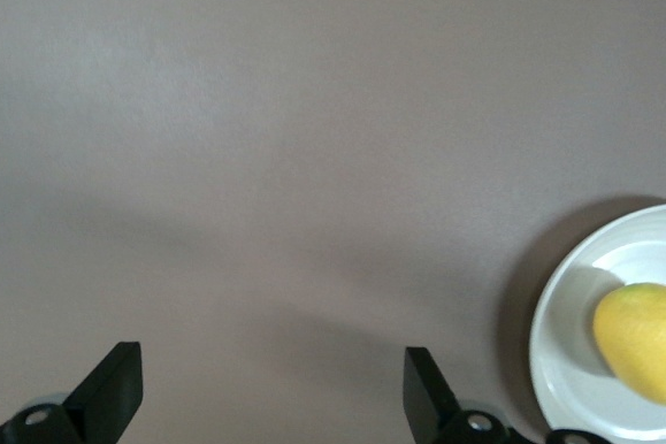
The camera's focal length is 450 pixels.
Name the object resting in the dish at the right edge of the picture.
It is a yellow fruit that looks like a lemon or a mango.

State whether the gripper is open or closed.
The gripper is open.

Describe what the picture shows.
Two black gripper fingers are spread apart over a plain grey-brown surface, with a yellow fruit in a white dish at the right edge.

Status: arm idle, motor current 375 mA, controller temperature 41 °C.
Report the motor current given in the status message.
375 mA

Are my fingertips within 58cm of the lemon located at (634, 338)? True or false?
True

